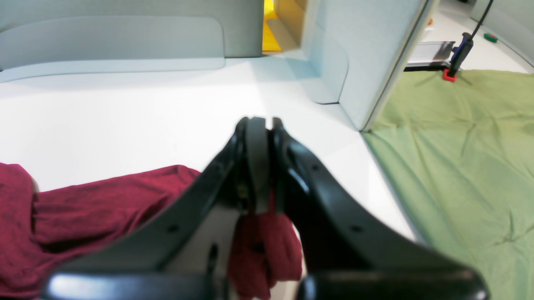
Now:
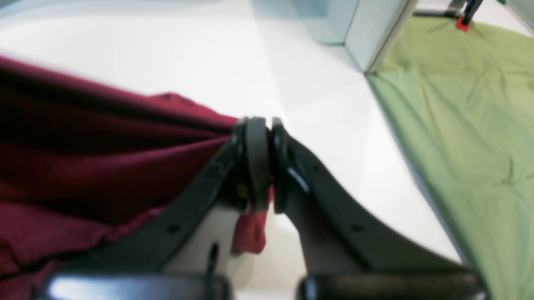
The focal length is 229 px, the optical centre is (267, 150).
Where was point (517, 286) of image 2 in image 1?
out of view
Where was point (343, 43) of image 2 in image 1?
[337, 102]
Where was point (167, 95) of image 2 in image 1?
[175, 168]
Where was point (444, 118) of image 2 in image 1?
[440, 175]
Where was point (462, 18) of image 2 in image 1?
[448, 69]
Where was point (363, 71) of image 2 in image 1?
[359, 130]
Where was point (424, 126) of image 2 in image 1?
[421, 185]
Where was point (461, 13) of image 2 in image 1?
[447, 63]
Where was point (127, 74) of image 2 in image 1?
[139, 147]
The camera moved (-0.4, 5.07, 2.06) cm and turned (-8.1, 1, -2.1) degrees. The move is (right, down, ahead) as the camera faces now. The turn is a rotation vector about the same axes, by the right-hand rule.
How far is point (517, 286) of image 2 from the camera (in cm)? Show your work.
Same point in image 1: out of view, so can't triangulate
Estimated depth ≈ 23.6 cm
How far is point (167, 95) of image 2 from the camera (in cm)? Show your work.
Same point in image 1: (175, 168)
Lens distortion: small
Without the rotation = (175, 168) rotated by (8.1, -1, 2.1) degrees = (170, 132)
Shift in y = 132 − 95 = 37 px
Pixels from centre = 132 − 150 = -18 px
Depth = (focal length × move down − pixels from centre × move ahead) ÷ shift = (229 × 5.07 − (-18) × 2.06) ÷ 37 = (1161.03 − (-37.08)) ÷ 37 = 1198.11 ÷ 37 = 32.4 cm
